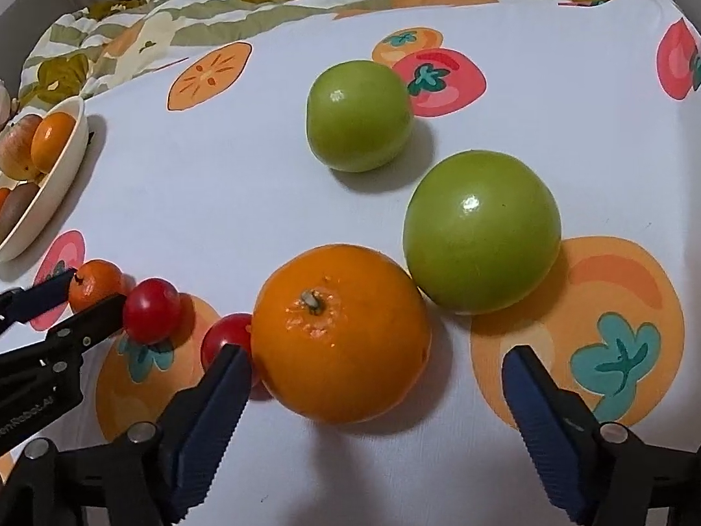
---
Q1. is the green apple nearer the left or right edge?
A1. right

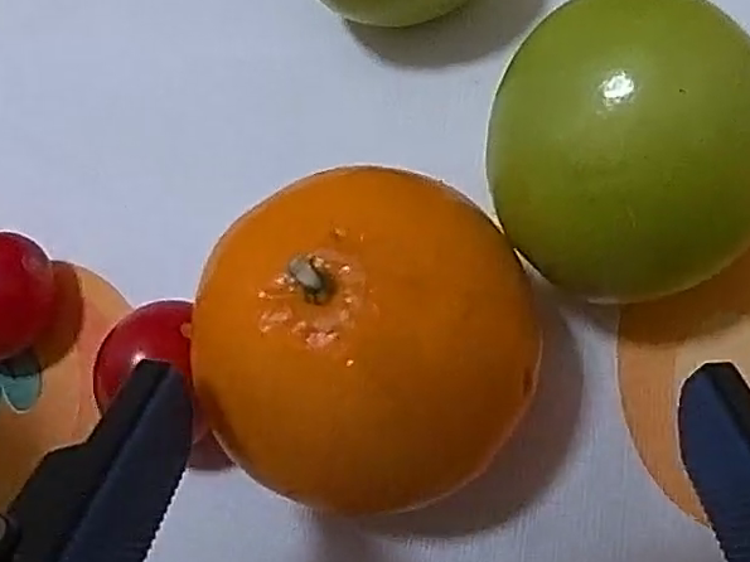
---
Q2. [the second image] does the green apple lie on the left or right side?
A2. right

